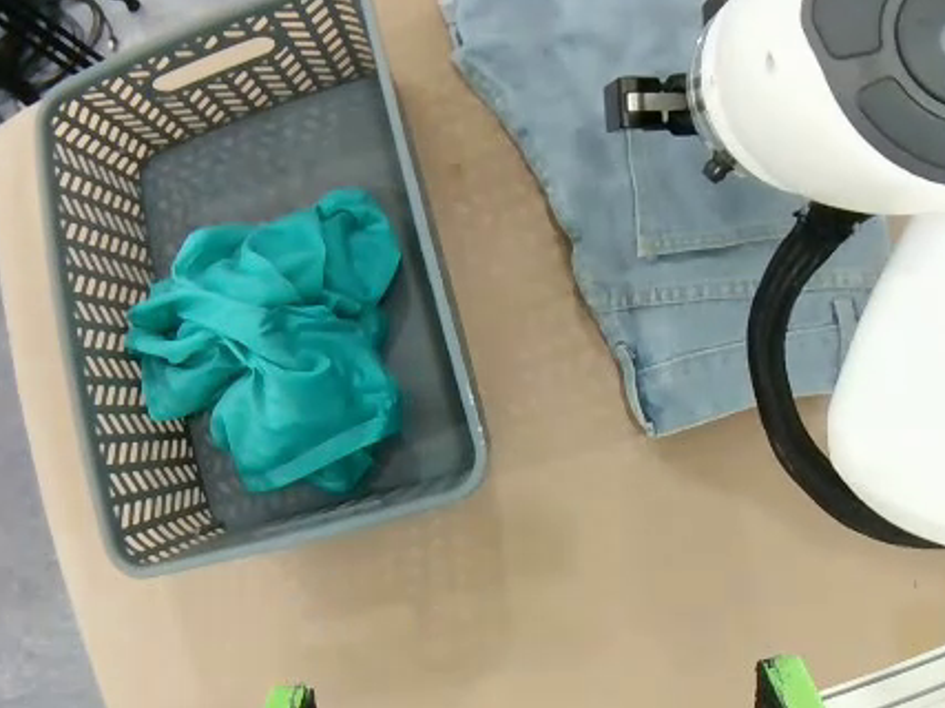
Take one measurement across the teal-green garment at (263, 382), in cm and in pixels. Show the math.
Actual size ≈ 16.1 cm
Edges: (263, 224), (263, 490)
Size in the image = 490 - 224 = 266 px
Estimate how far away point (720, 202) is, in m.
0.480
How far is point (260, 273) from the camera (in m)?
0.410
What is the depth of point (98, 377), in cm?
43.5
